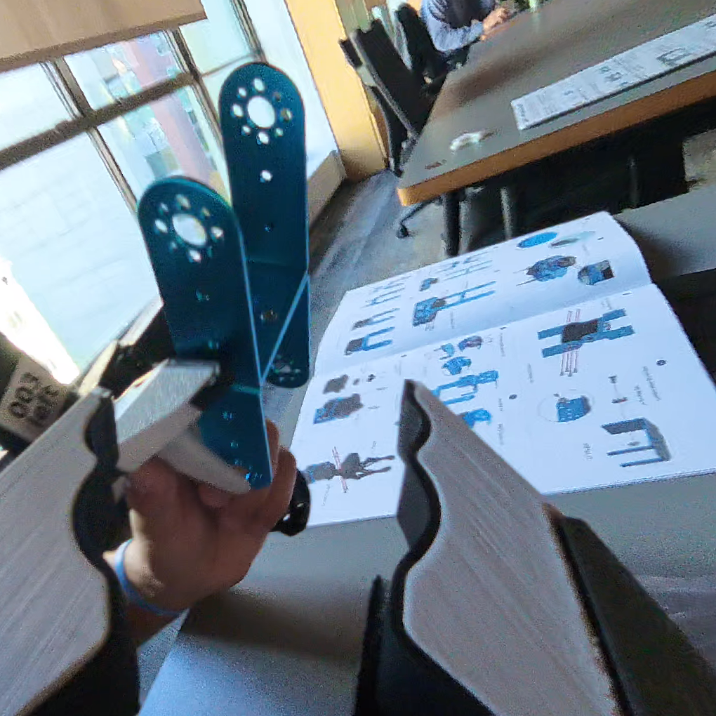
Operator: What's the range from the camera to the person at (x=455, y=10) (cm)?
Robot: 390.5cm
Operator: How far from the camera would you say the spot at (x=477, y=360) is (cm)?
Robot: 48.1cm
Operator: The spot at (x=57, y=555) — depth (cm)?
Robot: 7.3cm
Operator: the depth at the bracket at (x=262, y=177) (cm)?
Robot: 17.8cm
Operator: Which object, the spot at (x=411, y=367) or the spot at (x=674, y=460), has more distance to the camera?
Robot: The spot at (x=411, y=367)
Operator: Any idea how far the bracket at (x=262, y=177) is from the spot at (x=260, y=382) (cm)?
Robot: 6.2cm
